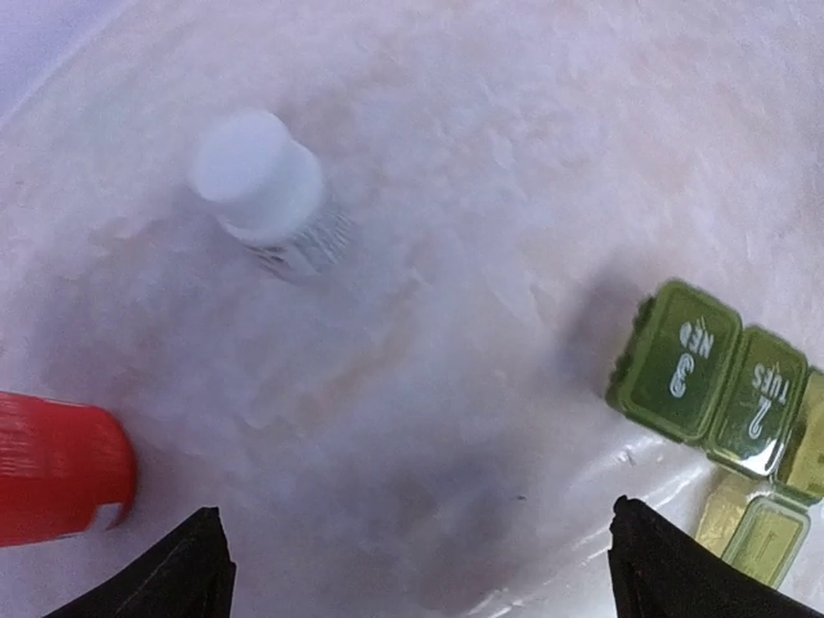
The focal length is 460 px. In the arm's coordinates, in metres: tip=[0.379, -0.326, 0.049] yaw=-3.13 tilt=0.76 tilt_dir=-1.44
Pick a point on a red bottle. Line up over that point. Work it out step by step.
Red bottle: pixel (67, 456)
Spot straight below the gripper: (433, 510)
Gap right in the image: about -0.114 m
Gap up in the image: about 0.011 m
Image right, in the arm's axes = (cos(yaw), sin(yaw)) = (cos(-3.13), sin(-3.13)) = (-1.000, -0.012)
Image up, in the arm's axes = (-sin(yaw), cos(yaw)) = (0.012, -1.000)
Move = gap right * image right + gap up * image up = -0.114 * (-1.000, -0.012) + 0.011 * (0.012, -1.000) = (0.114, -0.010) m
Target = tip + move = (0.379, -0.326) + (0.114, -0.010) = (0.493, -0.336) m
Length of the move = sqrt(0.114^2 + (-0.010)^2) = 0.114 m
Lined up already (within 0.02 m)? 0.114 >= 0.02, so no
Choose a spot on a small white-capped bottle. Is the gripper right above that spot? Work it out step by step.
Small white-capped bottle: pixel (259, 179)
Spot straight below the gripper: (433, 510)
Gap right in the image: about -0.033 m
Gap up in the image: about 0.081 m
Image right, in the arm's axes = (cos(yaw), sin(yaw)) = (cos(-3.13), sin(-3.13)) = (-1.000, -0.012)
Image up, in the arm's axes = (-sin(yaw), cos(yaw)) = (0.012, -1.000)
Move = gap right * image right + gap up * image up = -0.033 * (-1.000, -0.012) + 0.081 * (0.012, -1.000) = (0.034, -0.081) m
Target = tip + move = (0.379, -0.326) + (0.034, -0.081) = (0.413, -0.407) m
Length of the move = sqrt(0.034^2 + (-0.081)^2) = 0.088 m
Lined up (within 0.02 m)? 0.088 >= 0.02, so no
